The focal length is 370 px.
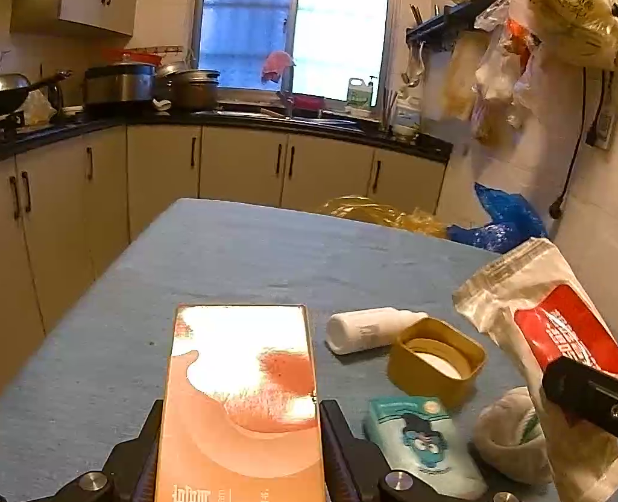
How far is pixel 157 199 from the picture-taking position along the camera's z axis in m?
1.601

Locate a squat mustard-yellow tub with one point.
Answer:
[436, 368]

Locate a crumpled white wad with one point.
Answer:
(512,443)

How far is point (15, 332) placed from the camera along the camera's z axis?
2.742 feet

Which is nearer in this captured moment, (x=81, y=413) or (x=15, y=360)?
(x=81, y=413)

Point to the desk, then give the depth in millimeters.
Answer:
(189, 251), 383 millimeters

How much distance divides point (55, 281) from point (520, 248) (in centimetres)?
132.3

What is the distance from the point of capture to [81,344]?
0.709 ft

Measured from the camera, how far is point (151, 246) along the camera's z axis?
375 mm

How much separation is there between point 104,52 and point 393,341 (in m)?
2.308

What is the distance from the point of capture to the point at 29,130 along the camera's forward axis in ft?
3.069

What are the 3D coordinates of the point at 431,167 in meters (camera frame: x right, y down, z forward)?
(0.554, -0.382, 1.576)

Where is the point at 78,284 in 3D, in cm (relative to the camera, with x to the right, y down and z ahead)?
(-88.5, 10.3, 123.0)

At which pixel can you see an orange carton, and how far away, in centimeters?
[243,455], 8.5 centimeters

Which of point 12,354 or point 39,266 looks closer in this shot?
point 12,354

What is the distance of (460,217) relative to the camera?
1.382 m

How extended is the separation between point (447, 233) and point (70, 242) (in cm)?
122.9

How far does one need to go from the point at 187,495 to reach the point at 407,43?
7.190 feet

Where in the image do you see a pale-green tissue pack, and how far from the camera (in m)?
(421, 446), 0.171 m

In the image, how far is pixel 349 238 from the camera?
1.651 ft

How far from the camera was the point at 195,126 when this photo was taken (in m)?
1.487

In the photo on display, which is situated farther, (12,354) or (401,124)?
(401,124)

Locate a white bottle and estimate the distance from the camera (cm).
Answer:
[373, 329], 26.6 cm
